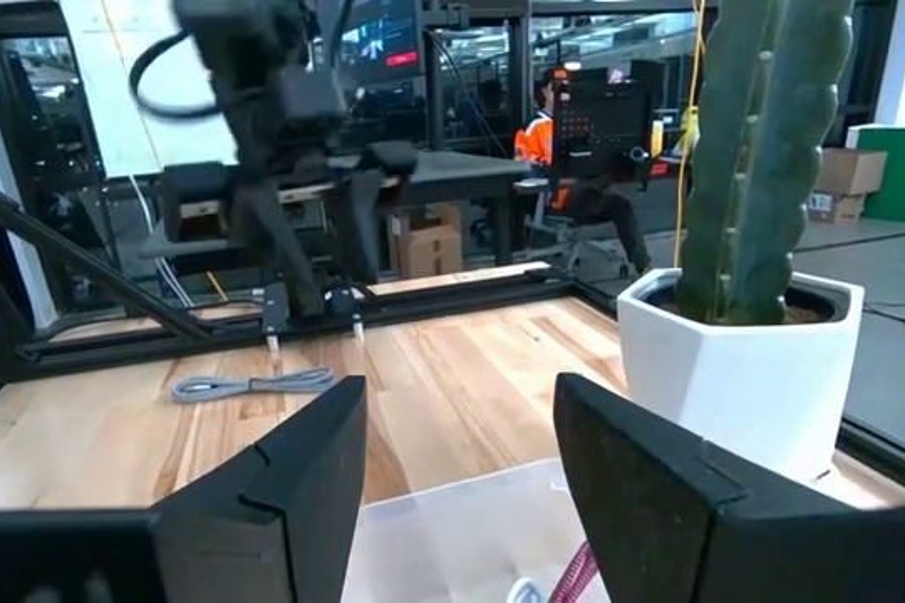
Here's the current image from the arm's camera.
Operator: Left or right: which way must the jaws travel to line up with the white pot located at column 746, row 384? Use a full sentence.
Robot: Measured against the claw, the white pot lies right.
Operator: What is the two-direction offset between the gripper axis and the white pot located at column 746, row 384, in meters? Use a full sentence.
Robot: The alignment correction needed for the white pot located at column 746, row 384 in gripper coordinates is 0.180 m to the right and 0.099 m down.
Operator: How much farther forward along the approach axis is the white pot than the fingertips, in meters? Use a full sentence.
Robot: Measured along the approach axis, the fingertips are short of the white pot by 0.181 m.
